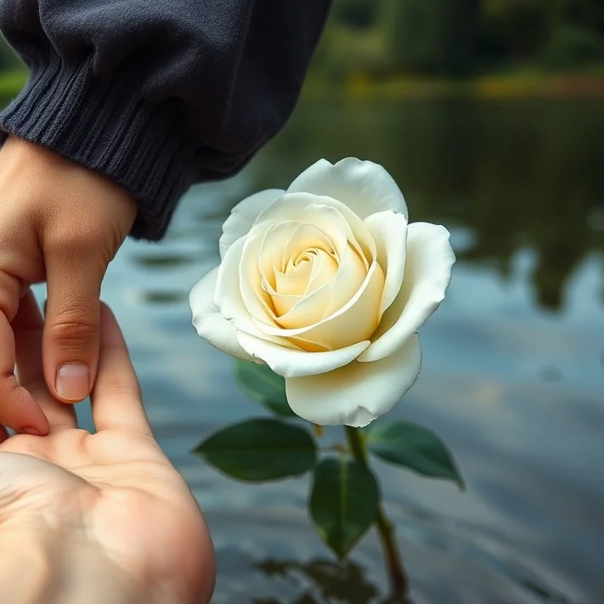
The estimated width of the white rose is 9 cm.
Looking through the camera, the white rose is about 34 cm away.
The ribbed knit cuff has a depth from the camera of 42 cm.
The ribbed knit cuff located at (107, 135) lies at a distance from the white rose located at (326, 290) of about 14 cm.
